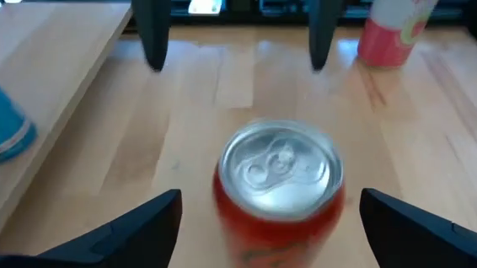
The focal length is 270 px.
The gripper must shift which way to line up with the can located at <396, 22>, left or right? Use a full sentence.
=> Relative to my fingers, the can located at <396, 22> is on my right.
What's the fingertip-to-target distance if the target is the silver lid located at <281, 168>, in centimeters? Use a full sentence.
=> The gap between the jaw tips and the silver lid located at <281, 168> is about 2.1 cm.
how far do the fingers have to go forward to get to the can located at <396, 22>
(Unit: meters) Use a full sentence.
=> In the pointing direction, the distance still to close between the jaws and the can located at <396, 22> is 0.245 m.
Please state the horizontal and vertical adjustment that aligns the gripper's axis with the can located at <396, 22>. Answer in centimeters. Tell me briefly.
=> Go 16.6 cm to the right and 9.1 cm up.
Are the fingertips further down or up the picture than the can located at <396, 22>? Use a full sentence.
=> In the picture, the fingertips appear further down.
